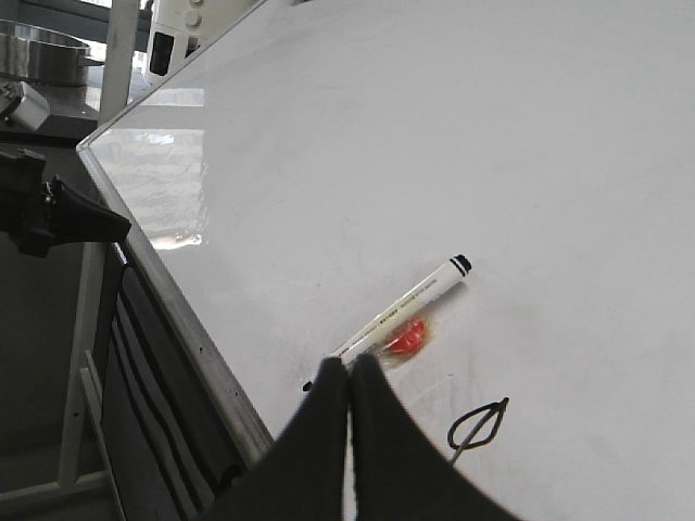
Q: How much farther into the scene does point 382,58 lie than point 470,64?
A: 78 mm
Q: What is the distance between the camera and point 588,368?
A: 305 mm
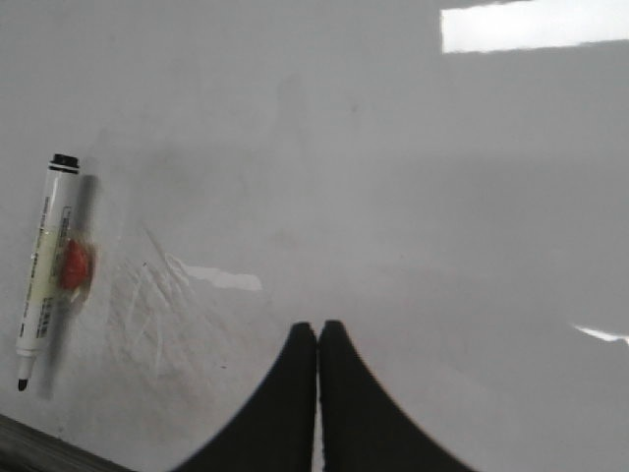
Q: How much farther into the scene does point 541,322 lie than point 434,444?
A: 137 mm
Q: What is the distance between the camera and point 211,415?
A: 259 mm
